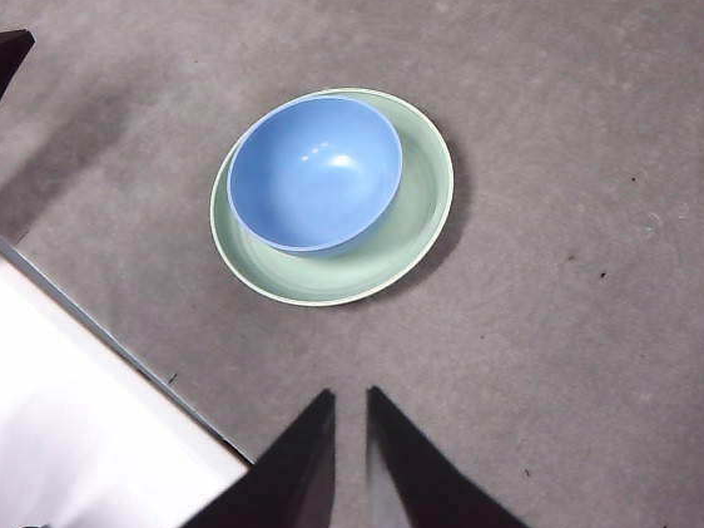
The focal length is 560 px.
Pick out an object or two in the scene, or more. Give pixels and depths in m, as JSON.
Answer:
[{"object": "plate", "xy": [414, 217], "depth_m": 0.447}, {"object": "bowl", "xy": [315, 172], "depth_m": 0.470}]

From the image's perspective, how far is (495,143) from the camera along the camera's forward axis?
0.467m

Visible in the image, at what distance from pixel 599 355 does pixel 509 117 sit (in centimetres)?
20.9

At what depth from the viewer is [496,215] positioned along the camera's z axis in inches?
17.31

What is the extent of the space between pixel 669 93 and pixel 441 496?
18.71 inches

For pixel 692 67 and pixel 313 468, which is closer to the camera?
pixel 313 468

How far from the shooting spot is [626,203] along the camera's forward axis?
42.3 cm

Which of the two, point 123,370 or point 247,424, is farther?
point 123,370

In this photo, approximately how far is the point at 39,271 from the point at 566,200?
455 millimetres

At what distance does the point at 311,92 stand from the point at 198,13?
0.592ft

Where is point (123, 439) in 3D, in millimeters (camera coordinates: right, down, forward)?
(-173, 133, 426)

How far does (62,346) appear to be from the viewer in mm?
471

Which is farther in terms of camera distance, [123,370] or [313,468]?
[123,370]

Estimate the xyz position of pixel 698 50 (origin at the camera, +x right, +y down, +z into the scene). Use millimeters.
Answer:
(281, -173, 464)

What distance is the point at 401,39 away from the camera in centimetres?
53.5

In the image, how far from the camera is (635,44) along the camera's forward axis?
0.479 m

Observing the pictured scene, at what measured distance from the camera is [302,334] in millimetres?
433

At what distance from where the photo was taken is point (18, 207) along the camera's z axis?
0.544 meters
